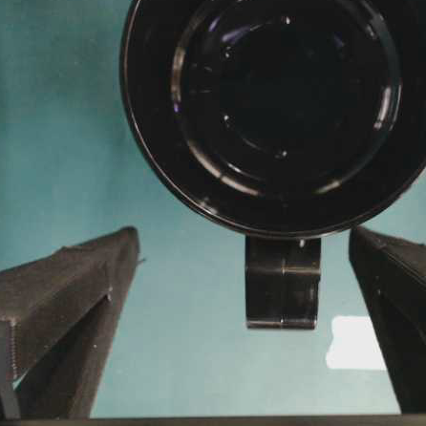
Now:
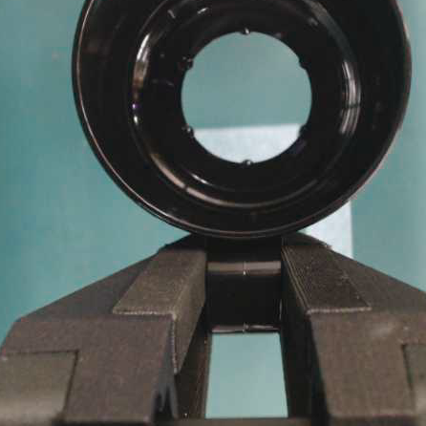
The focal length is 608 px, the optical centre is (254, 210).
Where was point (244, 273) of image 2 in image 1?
moved
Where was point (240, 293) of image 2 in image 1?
moved
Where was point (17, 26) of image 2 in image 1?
out of view
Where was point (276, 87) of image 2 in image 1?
out of view
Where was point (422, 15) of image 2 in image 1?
out of view
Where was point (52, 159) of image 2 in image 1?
out of view
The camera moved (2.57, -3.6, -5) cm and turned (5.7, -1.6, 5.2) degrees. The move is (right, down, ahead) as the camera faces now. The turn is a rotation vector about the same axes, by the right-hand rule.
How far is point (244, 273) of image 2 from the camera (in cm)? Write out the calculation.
Same point in image 1: it moved, so can't triangulate
Depth ≈ 12.7 cm
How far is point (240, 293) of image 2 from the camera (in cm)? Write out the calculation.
Same point in image 1: it moved, so can't triangulate
Depth ≈ 12.9 cm
